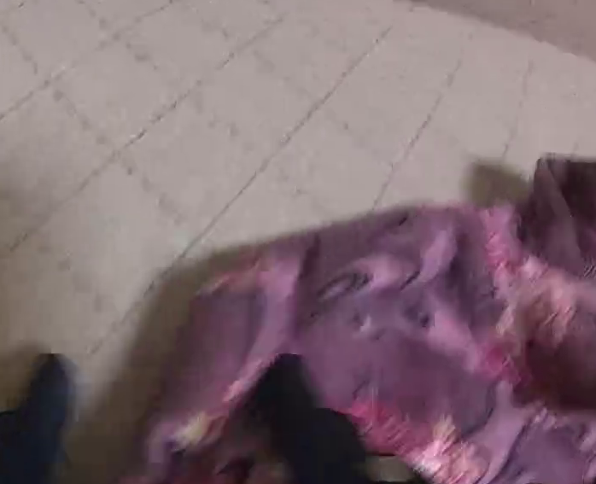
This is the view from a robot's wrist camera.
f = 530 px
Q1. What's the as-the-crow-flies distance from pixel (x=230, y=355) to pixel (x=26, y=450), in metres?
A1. 0.051 metres

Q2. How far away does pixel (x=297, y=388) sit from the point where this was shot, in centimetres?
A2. 10.5 centimetres

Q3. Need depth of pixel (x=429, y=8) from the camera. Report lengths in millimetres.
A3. 252 millimetres

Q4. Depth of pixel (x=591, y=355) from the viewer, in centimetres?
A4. 14.5 centimetres

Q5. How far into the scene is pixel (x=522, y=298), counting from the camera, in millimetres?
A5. 158 millimetres

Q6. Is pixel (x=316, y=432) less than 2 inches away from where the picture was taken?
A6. no

